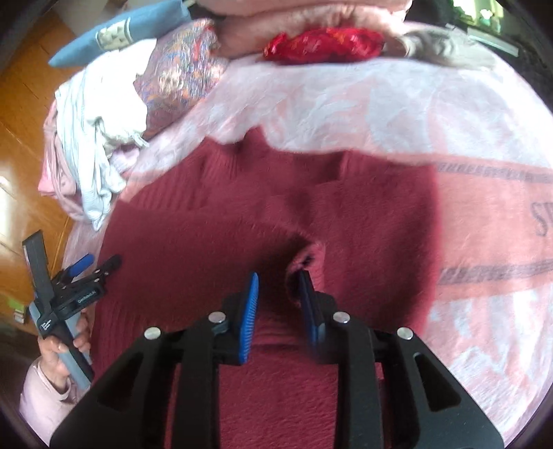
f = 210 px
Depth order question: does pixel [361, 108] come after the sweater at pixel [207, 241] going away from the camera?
yes
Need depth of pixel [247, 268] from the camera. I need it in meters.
0.171 meters
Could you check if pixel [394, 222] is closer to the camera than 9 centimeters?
no
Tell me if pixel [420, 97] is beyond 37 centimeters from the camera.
no
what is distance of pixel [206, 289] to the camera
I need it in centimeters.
17.9 centimeters
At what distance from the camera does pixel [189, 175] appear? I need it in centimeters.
28.7 centimeters
